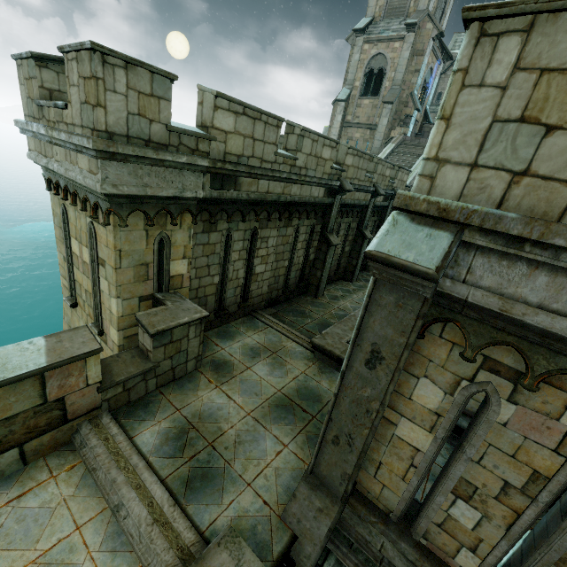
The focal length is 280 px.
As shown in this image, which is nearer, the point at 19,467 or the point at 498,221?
the point at 498,221

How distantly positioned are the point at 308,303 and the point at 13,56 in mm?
10319

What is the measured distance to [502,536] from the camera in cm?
311

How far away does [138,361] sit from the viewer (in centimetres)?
564

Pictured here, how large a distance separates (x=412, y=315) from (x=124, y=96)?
5.30 m

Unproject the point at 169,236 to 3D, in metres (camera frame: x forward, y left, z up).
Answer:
(6.27, 2.52, 1.05)

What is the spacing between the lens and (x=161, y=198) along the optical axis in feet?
18.4

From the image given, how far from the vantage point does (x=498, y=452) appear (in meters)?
2.98

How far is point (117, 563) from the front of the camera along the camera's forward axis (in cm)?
367

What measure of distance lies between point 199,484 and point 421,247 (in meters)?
4.76

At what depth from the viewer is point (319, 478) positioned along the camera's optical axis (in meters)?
4.30

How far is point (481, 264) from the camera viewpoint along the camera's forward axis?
2541 millimetres

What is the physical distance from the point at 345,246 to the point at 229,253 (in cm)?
745

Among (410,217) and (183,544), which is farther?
(183,544)

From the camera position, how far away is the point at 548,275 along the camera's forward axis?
2279 millimetres

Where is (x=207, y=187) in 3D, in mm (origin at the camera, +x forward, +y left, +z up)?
(6273, 1676, 2127)

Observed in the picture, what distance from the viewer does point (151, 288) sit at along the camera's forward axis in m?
6.42

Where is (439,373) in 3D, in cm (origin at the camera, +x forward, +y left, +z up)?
(319, -176, -101)

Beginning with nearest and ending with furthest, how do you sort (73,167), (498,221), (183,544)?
(498,221)
(183,544)
(73,167)

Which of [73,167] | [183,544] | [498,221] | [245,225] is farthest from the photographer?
[245,225]

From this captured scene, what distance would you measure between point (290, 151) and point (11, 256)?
71.8m

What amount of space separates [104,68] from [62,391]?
16.2 feet

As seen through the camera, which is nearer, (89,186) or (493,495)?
(493,495)
